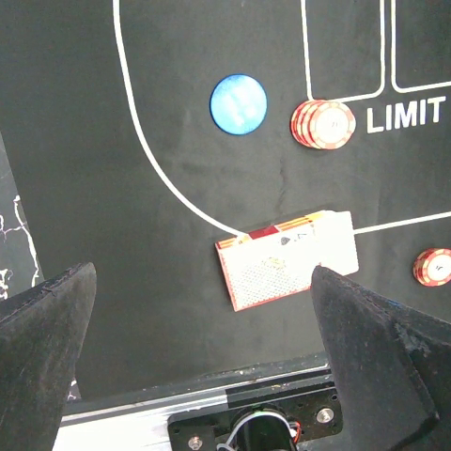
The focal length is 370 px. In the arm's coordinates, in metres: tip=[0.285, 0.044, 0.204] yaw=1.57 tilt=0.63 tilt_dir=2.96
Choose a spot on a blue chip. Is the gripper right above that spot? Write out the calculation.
Blue chip: pixel (238, 101)
Going straight down, the gripper lands at: (177, 194)
Error right in the image ≈ 0.053 m
Error up in the image ≈ 0.081 m
Image right, in the arm's axes = (cos(yaw), sin(yaw)) = (cos(1.57), sin(1.57)) = (0.001, 1.000)
Image up, in the arm's axes = (-sin(yaw), cos(yaw)) = (-1.000, 0.001)
Move = error right · image right + error up · image up = 0.053 · (0.001, 1.000) + 0.081 · (-1.000, 0.001) = (-0.081, 0.053) m
Goal = tip + move = (0.285, 0.044) + (-0.081, 0.053) = (0.204, 0.097) m
Distance to move = √((-0.081)² + 0.053²) = 0.097 m
Lined up (within 0.02 m)? 0.097 ≥ 0.02, so no
